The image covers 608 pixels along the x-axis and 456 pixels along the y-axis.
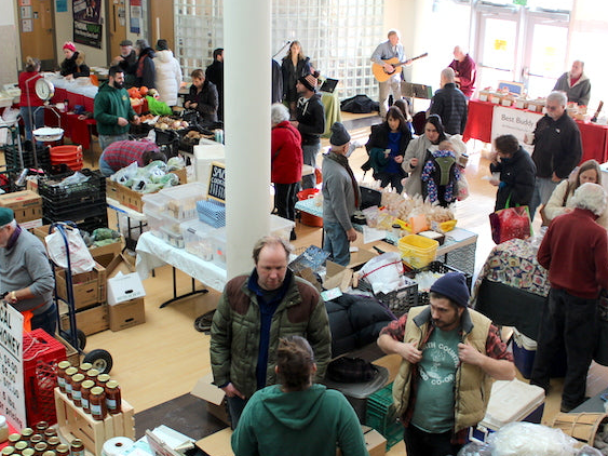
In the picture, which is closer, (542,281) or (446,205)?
(542,281)

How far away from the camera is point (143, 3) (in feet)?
53.8

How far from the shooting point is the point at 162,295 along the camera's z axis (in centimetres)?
820

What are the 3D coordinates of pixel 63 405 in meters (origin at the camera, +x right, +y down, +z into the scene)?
(-1.40, 1.03, 4.67)

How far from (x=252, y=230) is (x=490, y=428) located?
2.28 meters

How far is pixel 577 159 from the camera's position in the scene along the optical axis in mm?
9042

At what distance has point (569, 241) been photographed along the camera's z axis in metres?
5.87

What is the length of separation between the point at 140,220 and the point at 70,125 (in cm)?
447

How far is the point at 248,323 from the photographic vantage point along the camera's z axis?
4.49 meters

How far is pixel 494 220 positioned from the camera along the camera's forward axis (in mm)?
7878

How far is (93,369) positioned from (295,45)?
8.98 m

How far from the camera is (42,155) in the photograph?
10.8m

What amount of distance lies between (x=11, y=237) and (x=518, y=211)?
179 inches

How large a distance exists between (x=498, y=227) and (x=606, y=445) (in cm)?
363

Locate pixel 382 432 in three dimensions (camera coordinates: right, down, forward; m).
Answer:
(0.56, 1.47, 5.83)

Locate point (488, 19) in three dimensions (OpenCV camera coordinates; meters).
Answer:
(3.53, -3.98, 15.46)

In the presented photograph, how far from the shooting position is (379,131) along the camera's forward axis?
9.28 meters

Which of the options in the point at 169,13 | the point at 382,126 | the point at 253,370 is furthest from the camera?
the point at 169,13

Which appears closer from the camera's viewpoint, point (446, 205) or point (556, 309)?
point (556, 309)

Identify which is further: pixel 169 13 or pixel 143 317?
pixel 169 13

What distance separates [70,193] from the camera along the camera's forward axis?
27.7ft

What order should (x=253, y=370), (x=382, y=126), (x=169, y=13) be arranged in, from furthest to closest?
(x=169, y=13)
(x=382, y=126)
(x=253, y=370)

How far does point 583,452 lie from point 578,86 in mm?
8682
